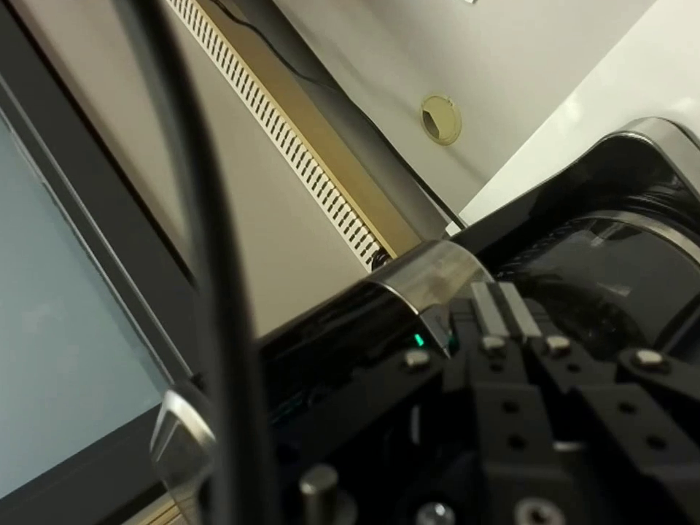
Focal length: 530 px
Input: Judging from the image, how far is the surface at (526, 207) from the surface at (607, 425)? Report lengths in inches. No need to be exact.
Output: 12
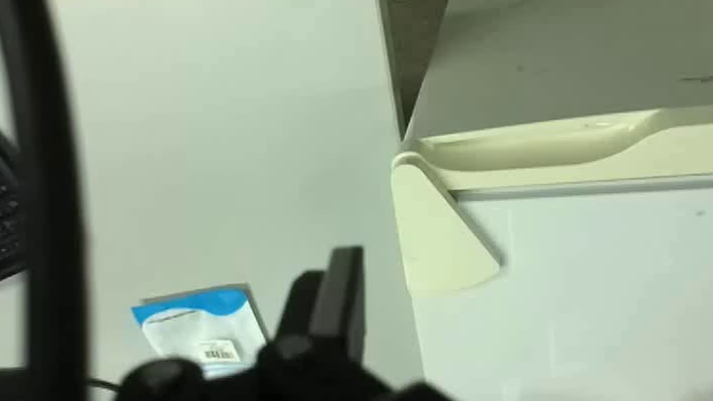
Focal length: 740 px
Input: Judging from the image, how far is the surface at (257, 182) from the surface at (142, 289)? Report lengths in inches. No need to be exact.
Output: 8
